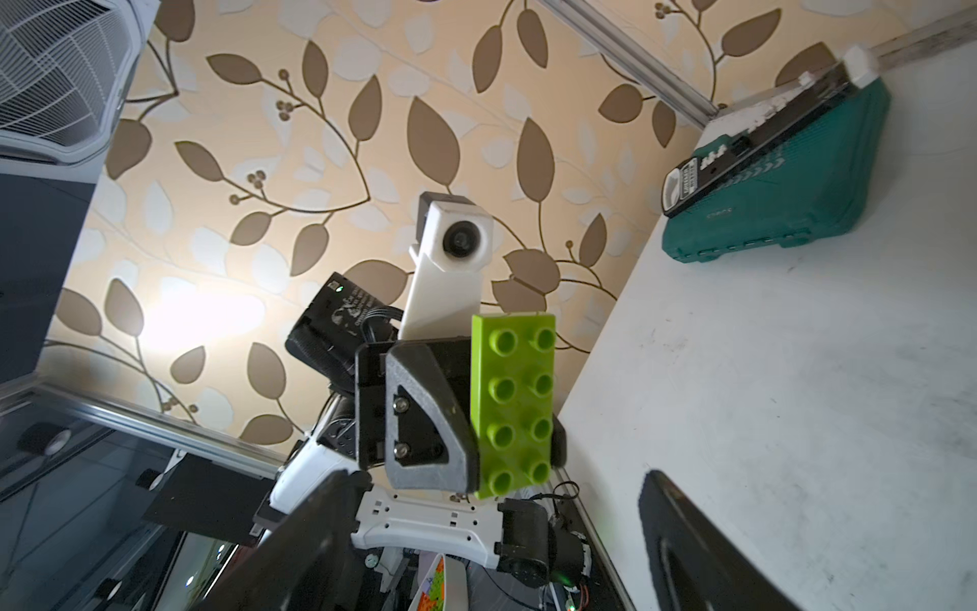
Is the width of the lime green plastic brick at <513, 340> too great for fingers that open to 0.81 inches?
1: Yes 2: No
1
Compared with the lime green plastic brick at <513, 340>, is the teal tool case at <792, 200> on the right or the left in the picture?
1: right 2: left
1
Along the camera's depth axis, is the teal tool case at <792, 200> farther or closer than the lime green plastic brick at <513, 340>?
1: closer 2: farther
2
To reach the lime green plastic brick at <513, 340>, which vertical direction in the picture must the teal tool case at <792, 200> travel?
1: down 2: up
1
